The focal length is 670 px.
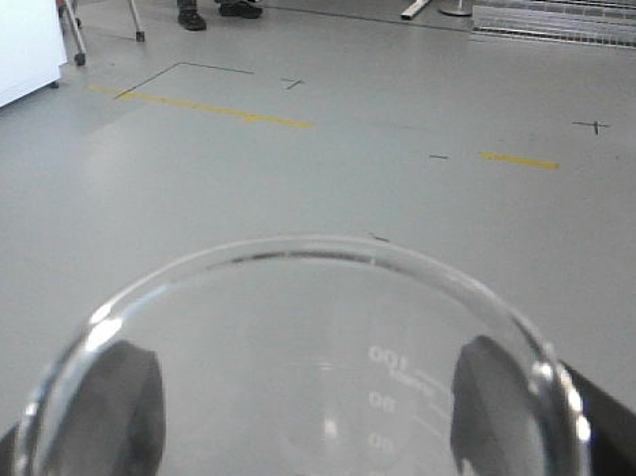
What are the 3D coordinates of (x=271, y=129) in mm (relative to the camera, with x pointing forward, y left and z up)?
(2705, 189, 440)

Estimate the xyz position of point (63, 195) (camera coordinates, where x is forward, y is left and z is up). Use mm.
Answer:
(2245, 853, 144)

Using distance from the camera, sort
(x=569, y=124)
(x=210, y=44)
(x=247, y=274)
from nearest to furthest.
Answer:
(x=247, y=274)
(x=569, y=124)
(x=210, y=44)

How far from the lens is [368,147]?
2.566 meters

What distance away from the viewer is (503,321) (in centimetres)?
10.5

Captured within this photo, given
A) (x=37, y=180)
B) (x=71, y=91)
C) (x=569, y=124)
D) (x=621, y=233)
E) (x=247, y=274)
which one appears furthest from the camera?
(x=71, y=91)

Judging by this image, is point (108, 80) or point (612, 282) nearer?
point (612, 282)

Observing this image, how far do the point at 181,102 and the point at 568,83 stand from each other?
178.4 cm

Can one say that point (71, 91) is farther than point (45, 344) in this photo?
Yes

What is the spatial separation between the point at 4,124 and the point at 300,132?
1.211 m

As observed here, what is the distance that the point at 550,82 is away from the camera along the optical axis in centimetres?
316.7

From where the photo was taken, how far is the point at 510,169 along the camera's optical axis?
2424 millimetres

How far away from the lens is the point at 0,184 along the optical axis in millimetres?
2308

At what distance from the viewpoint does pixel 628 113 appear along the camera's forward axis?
2.858 m

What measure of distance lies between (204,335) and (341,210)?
2.073 metres

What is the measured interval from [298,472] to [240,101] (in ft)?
9.600

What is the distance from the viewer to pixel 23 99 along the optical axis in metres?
2.965

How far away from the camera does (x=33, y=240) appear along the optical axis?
2017mm

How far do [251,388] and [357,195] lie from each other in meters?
2.153

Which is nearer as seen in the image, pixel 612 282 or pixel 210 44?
pixel 612 282

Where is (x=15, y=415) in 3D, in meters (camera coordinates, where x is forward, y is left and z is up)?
(1.431, 0.636, -0.374)

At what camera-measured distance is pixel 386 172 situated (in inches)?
94.39

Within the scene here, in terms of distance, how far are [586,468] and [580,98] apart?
3.197 m
